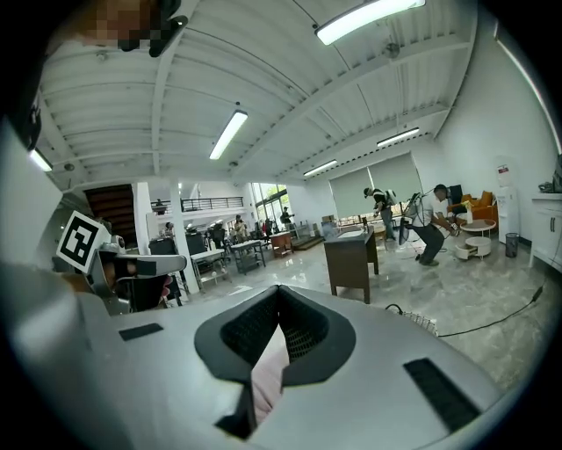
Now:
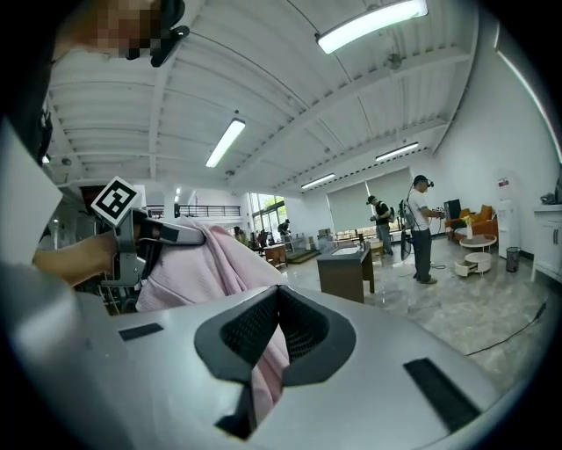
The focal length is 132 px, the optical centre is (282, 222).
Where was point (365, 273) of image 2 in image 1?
[370, 255]
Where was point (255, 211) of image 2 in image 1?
[258, 201]
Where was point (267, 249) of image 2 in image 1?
[272, 237]
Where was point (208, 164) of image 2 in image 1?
[211, 157]
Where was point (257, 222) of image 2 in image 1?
[261, 212]
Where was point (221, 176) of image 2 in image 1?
[225, 167]
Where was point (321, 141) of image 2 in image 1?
[322, 128]
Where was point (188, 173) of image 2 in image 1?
[191, 167]
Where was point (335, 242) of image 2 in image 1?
[339, 228]
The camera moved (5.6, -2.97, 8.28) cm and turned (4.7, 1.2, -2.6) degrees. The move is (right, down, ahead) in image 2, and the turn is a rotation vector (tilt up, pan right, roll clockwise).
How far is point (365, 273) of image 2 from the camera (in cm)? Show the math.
Match in image 1: (370, 255)
Lens distortion: too large to triangulate
Depth by eye ≈ 166.2 cm
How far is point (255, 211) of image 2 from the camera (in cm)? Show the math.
Match in image 1: (258, 201)
Lens distortion: small
Corrected for the turn = (258, 201) rotated by (-4.7, -1.2, 2.6) degrees = (256, 211)
Shift in x = 256 - 255 = 1 px, too small to triangulate
Depth by eye ≈ 532.2 cm
